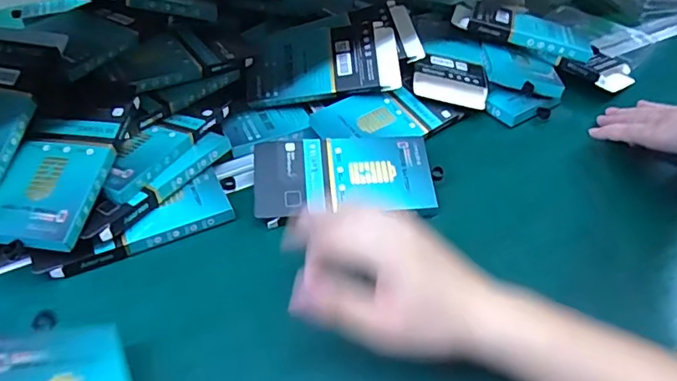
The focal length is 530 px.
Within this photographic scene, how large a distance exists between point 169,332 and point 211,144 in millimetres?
185

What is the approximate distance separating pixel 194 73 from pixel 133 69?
0.180 feet

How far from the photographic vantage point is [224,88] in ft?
1.758

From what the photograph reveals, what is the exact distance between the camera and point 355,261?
1.090ft

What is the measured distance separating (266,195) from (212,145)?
3.15 inches

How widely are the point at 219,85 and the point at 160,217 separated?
0.160 m

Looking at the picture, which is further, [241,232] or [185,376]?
[241,232]

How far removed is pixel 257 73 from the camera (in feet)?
1.777

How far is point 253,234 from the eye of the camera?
1.439 ft

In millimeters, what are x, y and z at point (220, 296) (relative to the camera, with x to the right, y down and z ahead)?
(-88, 79, 395)

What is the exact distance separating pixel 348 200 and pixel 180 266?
0.144 meters

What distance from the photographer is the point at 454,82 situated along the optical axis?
0.548 m

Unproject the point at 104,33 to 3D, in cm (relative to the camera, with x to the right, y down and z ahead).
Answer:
(-22.0, -14.8, 49.8)

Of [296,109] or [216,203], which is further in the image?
[296,109]

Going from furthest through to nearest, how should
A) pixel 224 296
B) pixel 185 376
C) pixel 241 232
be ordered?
pixel 241 232 → pixel 224 296 → pixel 185 376

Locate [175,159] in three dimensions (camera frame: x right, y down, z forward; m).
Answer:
(-0.141, -0.027, 0.458)

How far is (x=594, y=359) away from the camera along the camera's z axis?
0.293 meters

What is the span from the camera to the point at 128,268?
41.3cm

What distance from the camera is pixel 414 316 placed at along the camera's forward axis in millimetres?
311

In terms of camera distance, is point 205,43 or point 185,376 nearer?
point 185,376

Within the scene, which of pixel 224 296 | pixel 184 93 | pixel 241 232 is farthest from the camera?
pixel 184 93

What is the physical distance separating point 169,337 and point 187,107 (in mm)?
230

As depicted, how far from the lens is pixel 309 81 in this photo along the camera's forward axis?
0.532 metres
